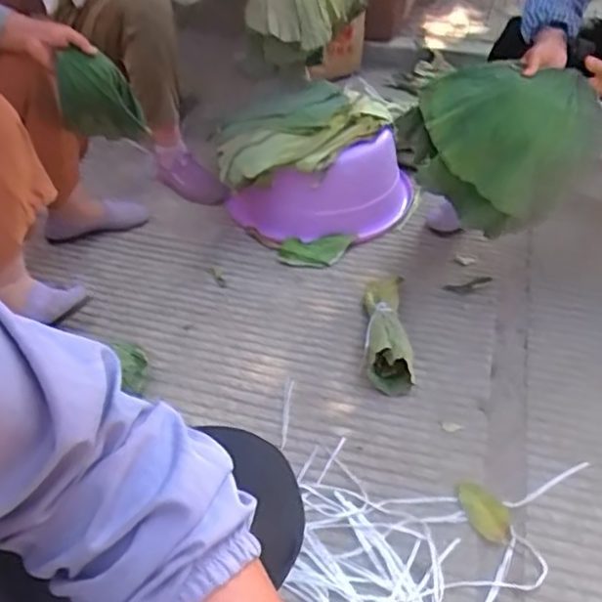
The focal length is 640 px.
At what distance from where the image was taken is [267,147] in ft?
4.33

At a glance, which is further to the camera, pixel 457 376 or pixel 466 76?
pixel 457 376

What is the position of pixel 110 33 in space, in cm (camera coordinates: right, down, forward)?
(-41.0, -57.7, 137.9)

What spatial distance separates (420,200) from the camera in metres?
1.49

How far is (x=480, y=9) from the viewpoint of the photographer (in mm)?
2042

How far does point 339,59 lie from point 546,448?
1276 mm

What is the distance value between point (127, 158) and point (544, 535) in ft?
4.37

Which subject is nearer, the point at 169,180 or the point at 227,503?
the point at 227,503

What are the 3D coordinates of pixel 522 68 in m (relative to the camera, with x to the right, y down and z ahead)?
(0.356, -0.373, 1.028)

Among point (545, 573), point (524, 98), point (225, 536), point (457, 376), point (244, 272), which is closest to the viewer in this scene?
point (225, 536)

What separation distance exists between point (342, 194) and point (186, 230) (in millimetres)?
371

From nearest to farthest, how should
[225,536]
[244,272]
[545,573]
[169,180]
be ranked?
1. [225,536]
2. [545,573]
3. [244,272]
4. [169,180]

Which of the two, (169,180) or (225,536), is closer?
(225,536)

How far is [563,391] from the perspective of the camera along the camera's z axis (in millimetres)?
1133

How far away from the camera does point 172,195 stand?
1.55 meters

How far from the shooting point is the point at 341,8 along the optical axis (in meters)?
1.39

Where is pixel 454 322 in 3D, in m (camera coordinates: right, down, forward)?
(0.299, 0.043, 1.243)

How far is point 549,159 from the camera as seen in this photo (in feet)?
3.29

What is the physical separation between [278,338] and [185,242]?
1.196ft

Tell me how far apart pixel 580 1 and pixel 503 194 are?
42.2cm

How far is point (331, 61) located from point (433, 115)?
0.95 metres

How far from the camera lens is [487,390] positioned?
1116mm

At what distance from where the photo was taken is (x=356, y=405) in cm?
110.1
